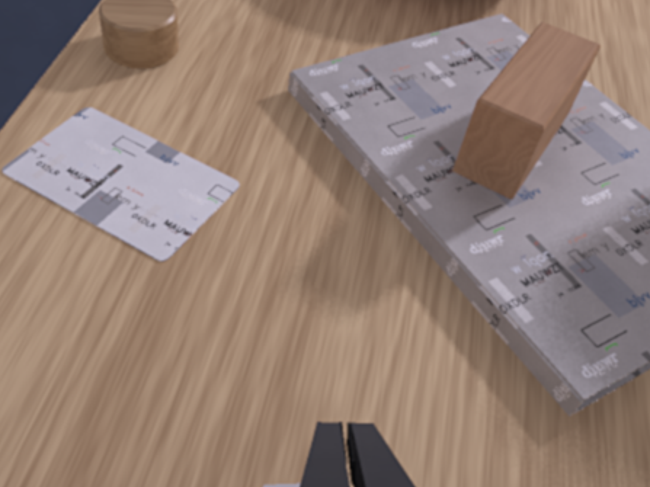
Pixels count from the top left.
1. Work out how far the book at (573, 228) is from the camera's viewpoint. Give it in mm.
About 300 millimetres.
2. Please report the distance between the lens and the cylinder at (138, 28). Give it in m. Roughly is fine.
I'd estimate 0.34 metres.
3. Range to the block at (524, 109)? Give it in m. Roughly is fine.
It's 0.28 metres away.
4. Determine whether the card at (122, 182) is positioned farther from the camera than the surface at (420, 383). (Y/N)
Y.
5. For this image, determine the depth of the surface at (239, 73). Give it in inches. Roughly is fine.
Looks like 14 inches.
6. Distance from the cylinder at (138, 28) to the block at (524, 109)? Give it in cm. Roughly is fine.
About 18 centimetres apart.
